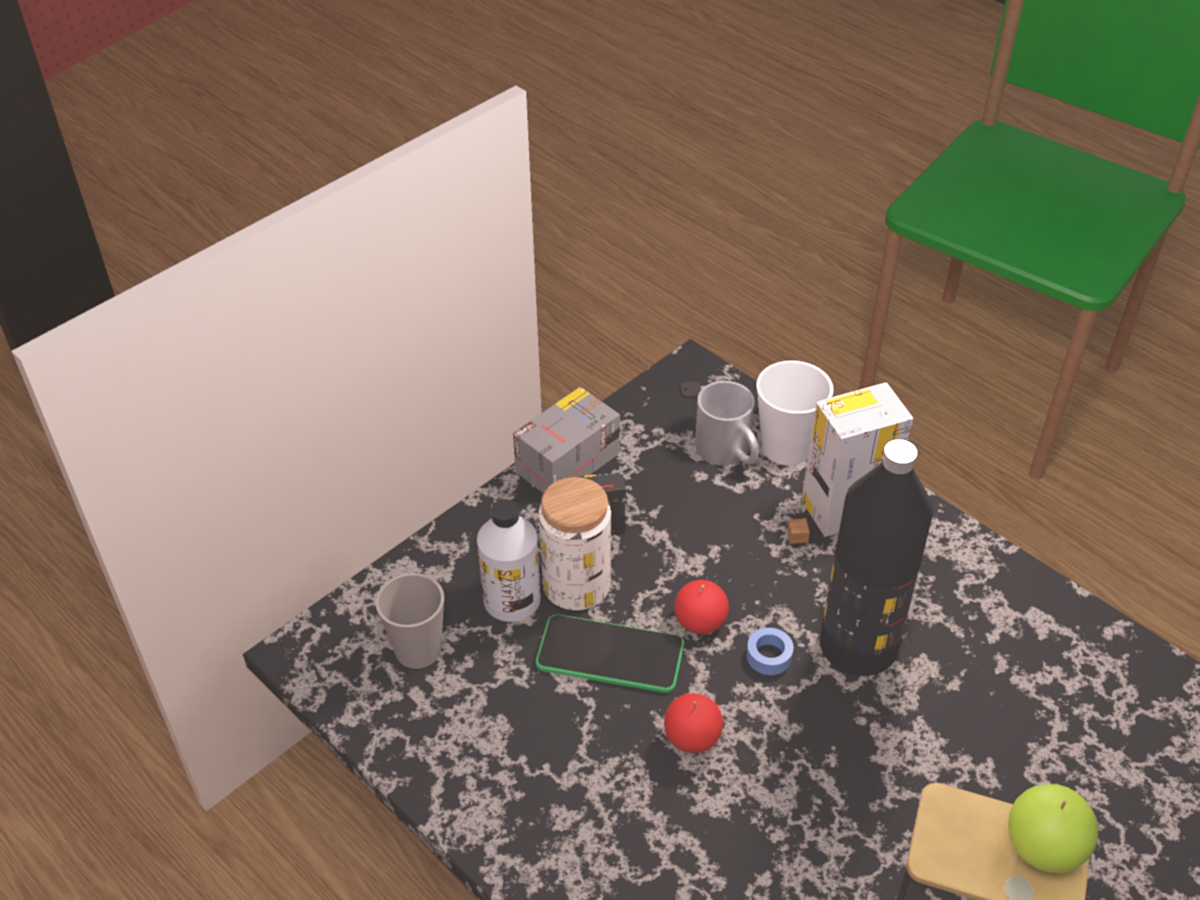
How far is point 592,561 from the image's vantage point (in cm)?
154.1

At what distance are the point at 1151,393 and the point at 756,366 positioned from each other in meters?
0.82

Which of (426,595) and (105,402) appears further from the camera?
(105,402)

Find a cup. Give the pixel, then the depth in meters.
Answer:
[410,608], 1.555 meters

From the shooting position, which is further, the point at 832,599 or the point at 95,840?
the point at 95,840

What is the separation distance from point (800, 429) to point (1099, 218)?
46.29 inches

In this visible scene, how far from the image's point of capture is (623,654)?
1550mm

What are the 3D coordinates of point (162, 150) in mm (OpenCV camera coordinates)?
(-1103, -755, 3541)

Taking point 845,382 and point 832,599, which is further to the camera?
point 845,382

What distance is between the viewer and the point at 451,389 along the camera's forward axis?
84.57 inches

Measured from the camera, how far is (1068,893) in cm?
108.6

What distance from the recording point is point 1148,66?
99.52 inches

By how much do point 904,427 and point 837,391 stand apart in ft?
4.45

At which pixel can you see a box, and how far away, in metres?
[567, 440], 1.691 metres

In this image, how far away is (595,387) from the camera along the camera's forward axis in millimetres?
2937

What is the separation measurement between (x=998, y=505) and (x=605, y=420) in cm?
125.7

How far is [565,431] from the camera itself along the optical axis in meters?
1.70

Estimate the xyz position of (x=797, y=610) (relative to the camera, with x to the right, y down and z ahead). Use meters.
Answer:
(0.225, 0.183, 1.601)

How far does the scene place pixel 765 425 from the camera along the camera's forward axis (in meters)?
1.72
